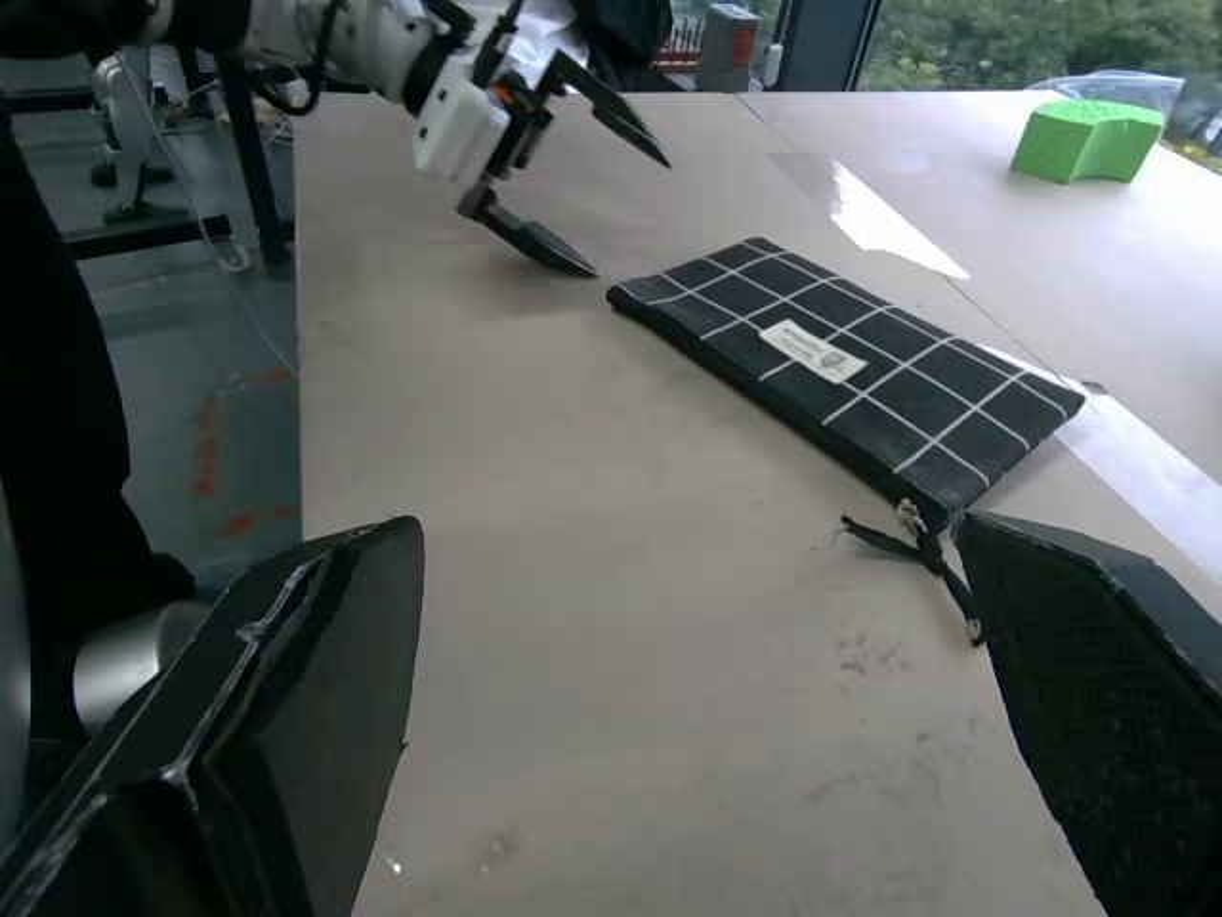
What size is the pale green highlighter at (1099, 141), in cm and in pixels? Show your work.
Real size ≈ 11.1 cm
Opposite edges: (1020, 141), (1156, 141)
Size in the image = 1156 - 1020 = 136 px
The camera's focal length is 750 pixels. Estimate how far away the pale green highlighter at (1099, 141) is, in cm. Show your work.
Depth = focal length * real size / size in the image = 750 * 11.1 / 136 = 61.2 cm
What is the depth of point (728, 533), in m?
0.283
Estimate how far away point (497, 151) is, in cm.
38.4
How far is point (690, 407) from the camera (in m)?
0.339
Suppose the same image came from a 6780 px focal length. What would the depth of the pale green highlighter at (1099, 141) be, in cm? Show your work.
Depth = focal length * real size / size in the image = 6780 * 11.1 / 136 = 553.4 cm
